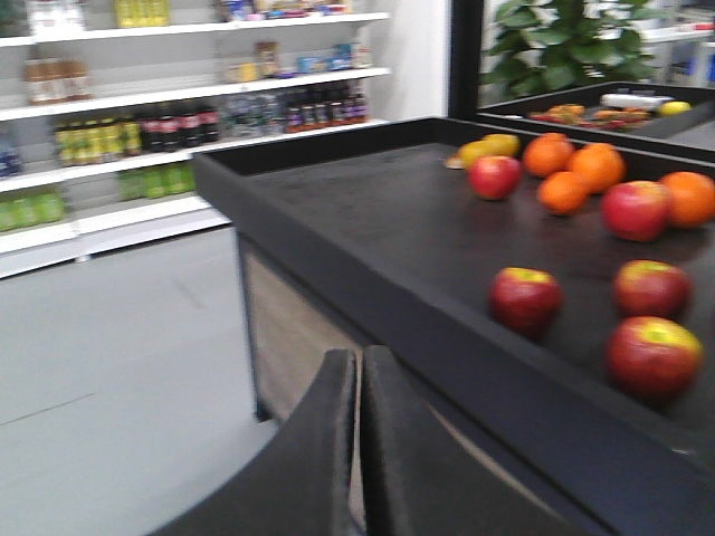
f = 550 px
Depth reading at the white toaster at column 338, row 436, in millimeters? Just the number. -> not in view
